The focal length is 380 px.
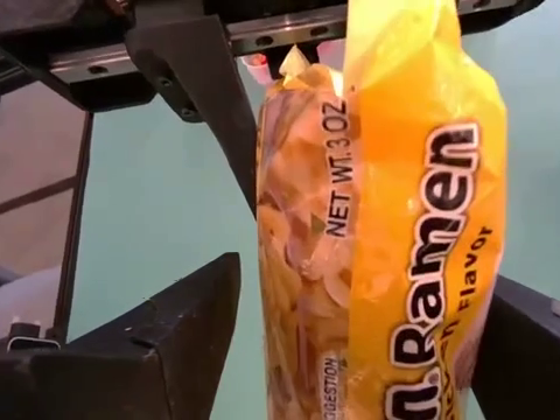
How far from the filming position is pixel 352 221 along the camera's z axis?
0.205ft

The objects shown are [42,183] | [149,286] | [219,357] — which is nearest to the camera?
[219,357]

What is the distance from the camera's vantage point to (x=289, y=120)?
72 mm

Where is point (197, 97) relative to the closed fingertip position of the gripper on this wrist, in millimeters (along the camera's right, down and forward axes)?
(-45, -54, 13)

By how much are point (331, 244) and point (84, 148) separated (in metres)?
0.470

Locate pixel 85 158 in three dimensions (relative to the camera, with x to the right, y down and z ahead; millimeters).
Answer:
(-221, -60, 454)

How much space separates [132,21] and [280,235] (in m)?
0.090

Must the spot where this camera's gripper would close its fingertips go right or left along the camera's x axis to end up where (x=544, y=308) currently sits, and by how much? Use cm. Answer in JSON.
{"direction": "right", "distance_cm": 3.2}

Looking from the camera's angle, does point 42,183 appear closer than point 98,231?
No

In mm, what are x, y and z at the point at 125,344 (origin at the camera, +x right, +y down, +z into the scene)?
(-24, 21, 61)

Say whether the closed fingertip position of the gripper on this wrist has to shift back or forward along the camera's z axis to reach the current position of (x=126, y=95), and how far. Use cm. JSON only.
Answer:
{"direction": "forward", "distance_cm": 4.6}

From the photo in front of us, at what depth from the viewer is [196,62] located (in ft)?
0.383

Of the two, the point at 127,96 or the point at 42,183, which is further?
the point at 42,183

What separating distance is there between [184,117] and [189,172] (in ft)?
0.824

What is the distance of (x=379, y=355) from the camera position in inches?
2.49

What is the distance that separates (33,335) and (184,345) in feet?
1.102

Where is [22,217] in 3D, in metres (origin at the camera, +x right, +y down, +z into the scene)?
(-0.982, 0.029, 1.534)

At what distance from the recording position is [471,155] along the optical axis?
0.058 meters

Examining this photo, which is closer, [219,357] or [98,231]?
[219,357]

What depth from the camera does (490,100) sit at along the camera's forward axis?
0.195ft

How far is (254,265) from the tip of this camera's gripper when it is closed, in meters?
0.214

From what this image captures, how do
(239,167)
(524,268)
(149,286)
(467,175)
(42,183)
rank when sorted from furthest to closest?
1. (42,183)
2. (149,286)
3. (524,268)
4. (239,167)
5. (467,175)

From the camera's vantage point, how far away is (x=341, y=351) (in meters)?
0.066

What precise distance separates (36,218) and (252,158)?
1.644 metres

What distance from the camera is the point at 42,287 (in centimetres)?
40.0

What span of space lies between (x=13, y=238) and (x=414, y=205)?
176.0cm

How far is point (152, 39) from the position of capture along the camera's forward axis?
0.375ft
